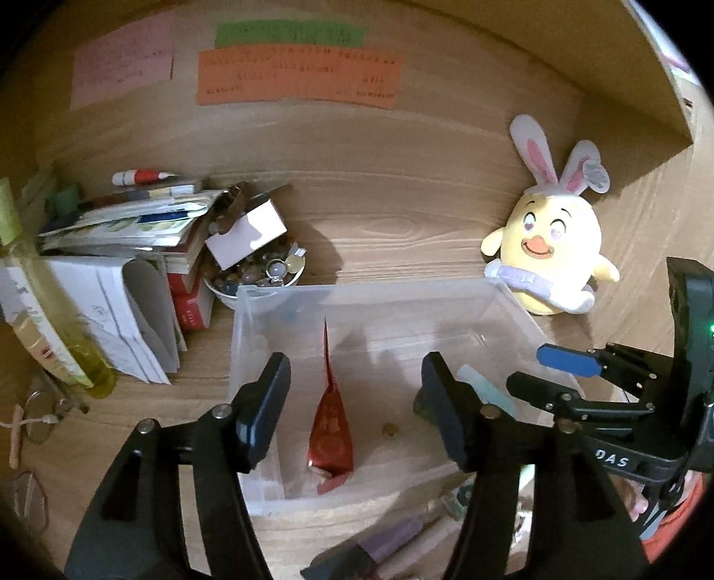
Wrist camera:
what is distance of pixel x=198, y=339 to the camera Around 24.9 cm.
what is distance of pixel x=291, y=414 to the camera Around 20.8 cm.
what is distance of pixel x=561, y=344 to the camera Around 30.5 cm.
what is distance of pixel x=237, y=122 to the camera Around 22.1 cm.
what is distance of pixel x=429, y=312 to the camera Around 27.2 cm.
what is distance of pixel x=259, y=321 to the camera Around 22.5 cm.
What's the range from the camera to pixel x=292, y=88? Around 21.4 cm.
